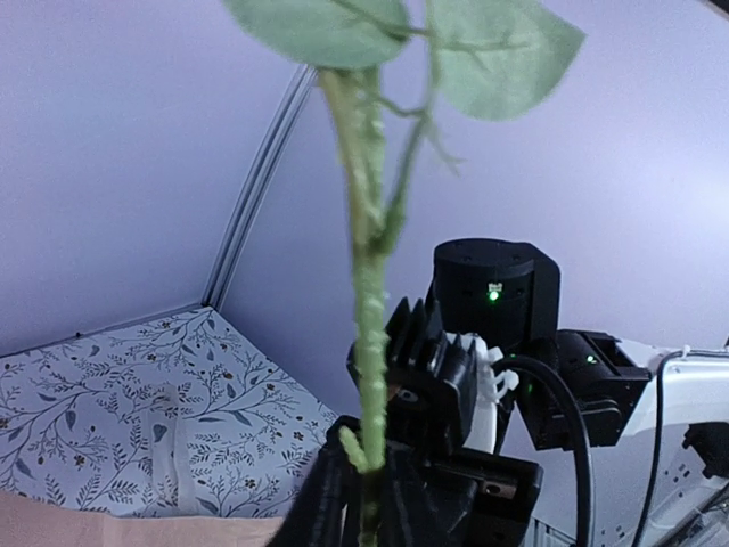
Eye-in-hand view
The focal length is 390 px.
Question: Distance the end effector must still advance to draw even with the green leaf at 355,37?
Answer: 12 millimetres

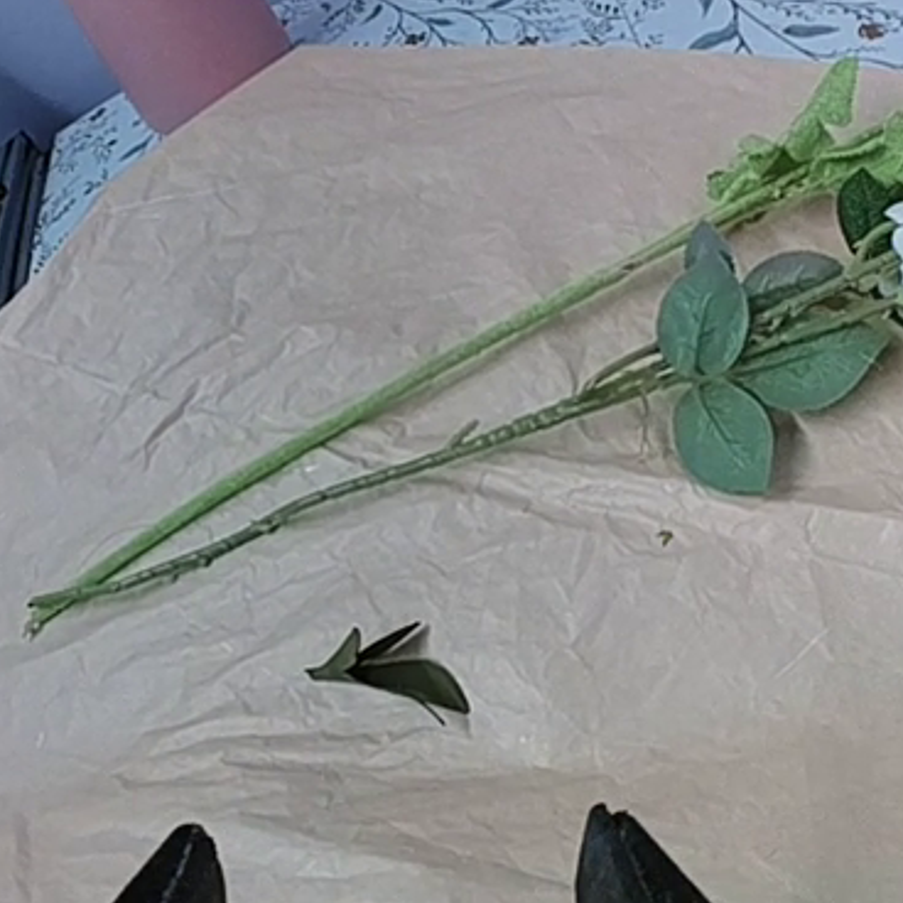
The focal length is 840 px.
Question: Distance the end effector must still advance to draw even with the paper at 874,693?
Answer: 87 millimetres

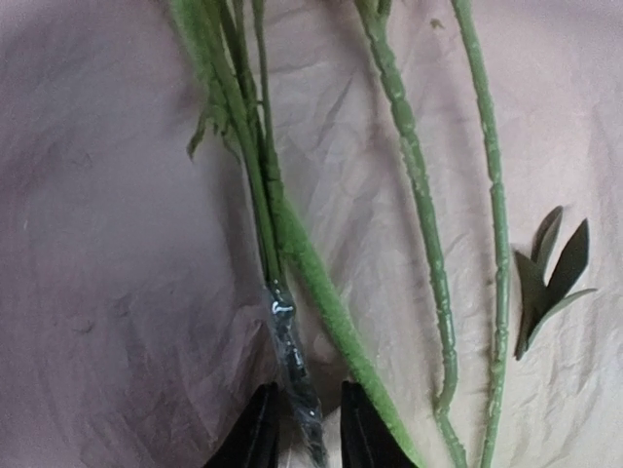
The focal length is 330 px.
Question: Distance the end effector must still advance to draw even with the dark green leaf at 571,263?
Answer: 19 millimetres

